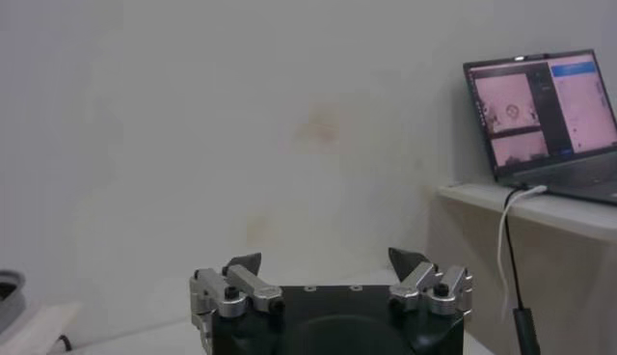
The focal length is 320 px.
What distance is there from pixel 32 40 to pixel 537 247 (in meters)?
1.16

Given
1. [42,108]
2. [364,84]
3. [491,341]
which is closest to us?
[42,108]

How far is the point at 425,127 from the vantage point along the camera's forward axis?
0.72m

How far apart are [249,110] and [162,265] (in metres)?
0.34

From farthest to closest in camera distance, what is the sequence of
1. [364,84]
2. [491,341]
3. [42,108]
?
[491,341] > [364,84] > [42,108]

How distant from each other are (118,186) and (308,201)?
358 millimetres

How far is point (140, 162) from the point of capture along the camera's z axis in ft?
1.88

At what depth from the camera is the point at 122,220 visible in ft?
1.89

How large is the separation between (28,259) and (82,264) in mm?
80

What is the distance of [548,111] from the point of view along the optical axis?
715 mm

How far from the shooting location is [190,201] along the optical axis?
23.77 inches

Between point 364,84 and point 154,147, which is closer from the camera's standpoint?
point 154,147

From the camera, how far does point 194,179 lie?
60.1cm

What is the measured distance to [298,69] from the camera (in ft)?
2.06

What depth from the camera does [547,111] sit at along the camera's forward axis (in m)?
0.71

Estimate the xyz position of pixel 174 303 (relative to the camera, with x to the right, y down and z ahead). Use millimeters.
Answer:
(-266, 234, 617)

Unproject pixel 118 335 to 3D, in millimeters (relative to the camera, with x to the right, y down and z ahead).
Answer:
(-363, 286, 592)

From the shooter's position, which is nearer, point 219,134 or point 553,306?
point 219,134

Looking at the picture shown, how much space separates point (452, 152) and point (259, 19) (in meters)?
0.51

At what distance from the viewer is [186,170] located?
595 mm

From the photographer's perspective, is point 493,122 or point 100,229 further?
point 493,122

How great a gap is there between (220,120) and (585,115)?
82.9 centimetres

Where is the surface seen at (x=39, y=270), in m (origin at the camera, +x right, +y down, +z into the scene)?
(-0.474, 0.152, 0.548)
